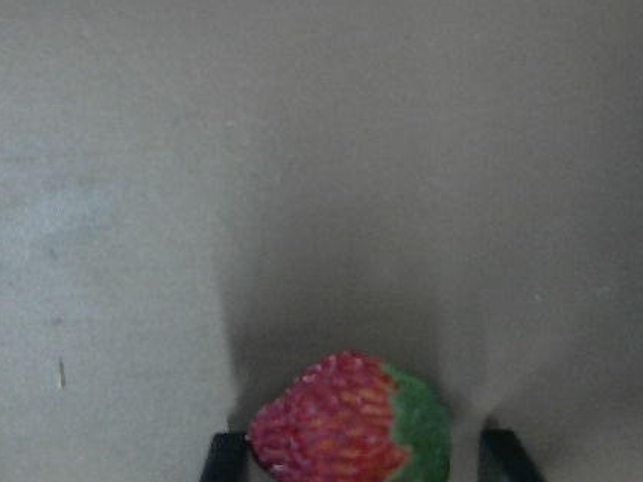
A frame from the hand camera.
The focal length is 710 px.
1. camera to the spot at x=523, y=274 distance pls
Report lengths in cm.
14.1 cm
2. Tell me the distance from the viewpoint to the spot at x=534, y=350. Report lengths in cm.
14.6 cm
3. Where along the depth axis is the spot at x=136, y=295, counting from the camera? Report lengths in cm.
14.3 cm
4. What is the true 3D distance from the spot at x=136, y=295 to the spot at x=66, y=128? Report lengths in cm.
3.6 cm
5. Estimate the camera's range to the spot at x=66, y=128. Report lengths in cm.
13.3 cm
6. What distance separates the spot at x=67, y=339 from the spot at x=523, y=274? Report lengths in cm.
9.4 cm
